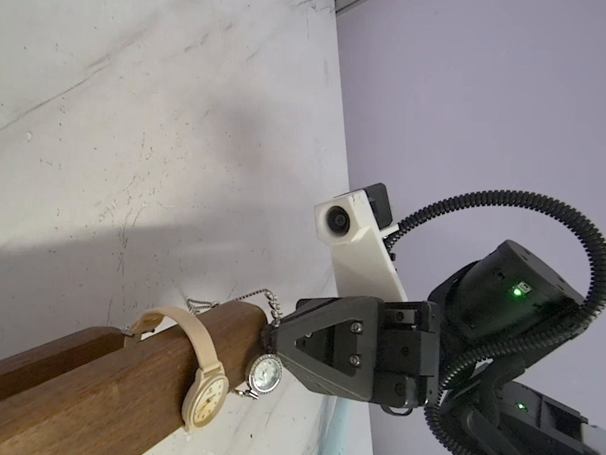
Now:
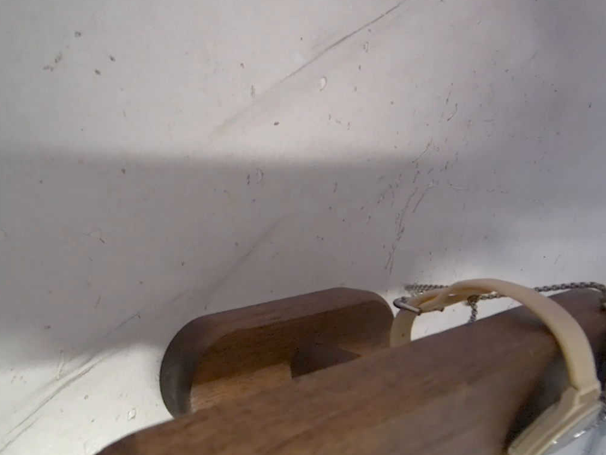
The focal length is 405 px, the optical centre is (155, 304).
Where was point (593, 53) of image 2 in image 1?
[252, 111]
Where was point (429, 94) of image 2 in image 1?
[126, 141]
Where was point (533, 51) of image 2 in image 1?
[205, 111]
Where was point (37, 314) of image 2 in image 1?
out of view
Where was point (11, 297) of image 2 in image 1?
out of view
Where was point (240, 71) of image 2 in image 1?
out of view
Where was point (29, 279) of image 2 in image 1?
out of view
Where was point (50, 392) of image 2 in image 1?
out of view
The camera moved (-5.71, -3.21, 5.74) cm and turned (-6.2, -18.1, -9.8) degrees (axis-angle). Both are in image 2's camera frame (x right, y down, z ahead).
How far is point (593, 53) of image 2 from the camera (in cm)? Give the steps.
Same point in image 1: (252, 111)
Lens distortion: small, but non-square pixels can throw off triangulation
Depth by eye ≈ 29.4 cm
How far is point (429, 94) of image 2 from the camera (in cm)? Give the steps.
Same point in image 1: (126, 141)
Lens distortion: small, but non-square pixels can throw off triangulation
Depth by eye ≈ 22.2 cm
